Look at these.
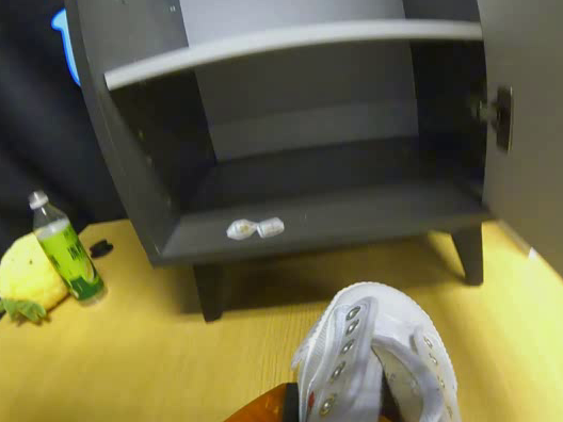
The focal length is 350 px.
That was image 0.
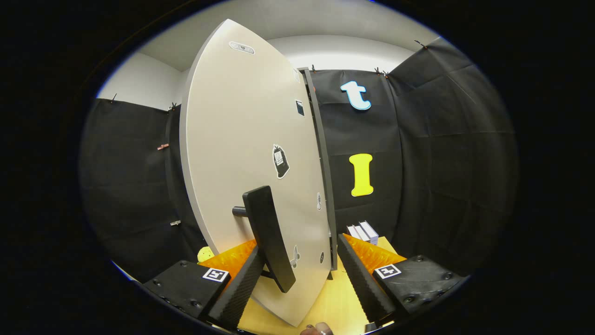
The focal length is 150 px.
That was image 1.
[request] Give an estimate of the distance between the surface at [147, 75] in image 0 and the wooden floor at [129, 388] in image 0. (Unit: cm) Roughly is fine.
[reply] Straight line: 36 centimeters.
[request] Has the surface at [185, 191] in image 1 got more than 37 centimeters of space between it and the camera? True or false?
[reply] True
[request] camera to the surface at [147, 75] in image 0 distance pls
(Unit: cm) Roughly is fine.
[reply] 25 centimeters.
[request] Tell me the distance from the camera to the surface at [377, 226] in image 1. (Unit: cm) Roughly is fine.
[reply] The camera is 89 centimeters from the surface at [377, 226] in image 1.
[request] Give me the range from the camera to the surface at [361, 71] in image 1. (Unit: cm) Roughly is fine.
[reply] The camera is 78 centimeters from the surface at [361, 71] in image 1.
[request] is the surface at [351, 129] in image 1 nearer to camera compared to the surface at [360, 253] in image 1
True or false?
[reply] False
